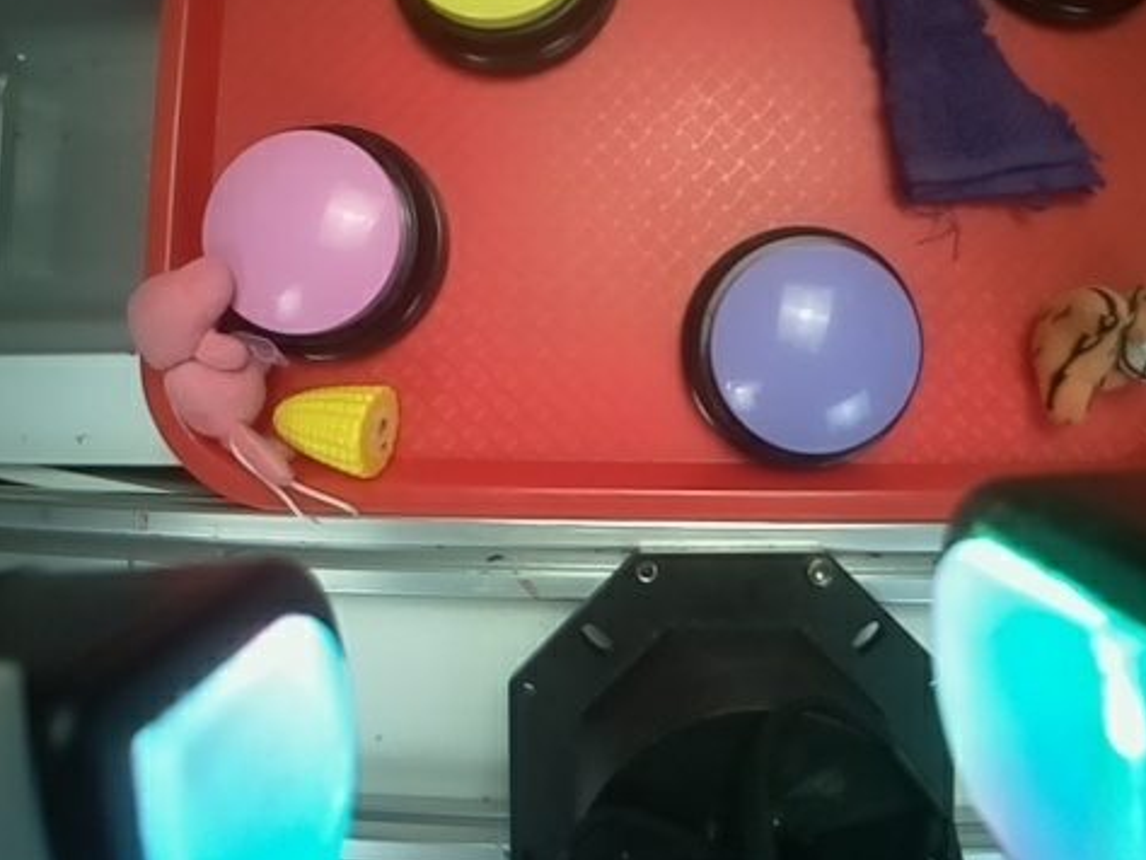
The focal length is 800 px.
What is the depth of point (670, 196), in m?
0.295
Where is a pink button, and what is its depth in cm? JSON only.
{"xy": [310, 233], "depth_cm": 26.3}
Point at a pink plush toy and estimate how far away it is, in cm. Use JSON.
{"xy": [199, 356], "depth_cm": 26.1}
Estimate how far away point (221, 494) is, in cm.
28.6
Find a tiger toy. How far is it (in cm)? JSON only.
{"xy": [1106, 346], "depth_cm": 26.3}
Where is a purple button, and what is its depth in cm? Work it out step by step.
Pixel: (808, 341)
Opposite edges: (699, 405), (905, 288)
Size in the image = √((905 − 699)² + (405 − 288)²) = 237 px
Real size ≈ 7.9 cm
Depth = focal length × real size / size in the image = 800 × 7.9 / 237 = 26.7 cm
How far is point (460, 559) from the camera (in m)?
0.281
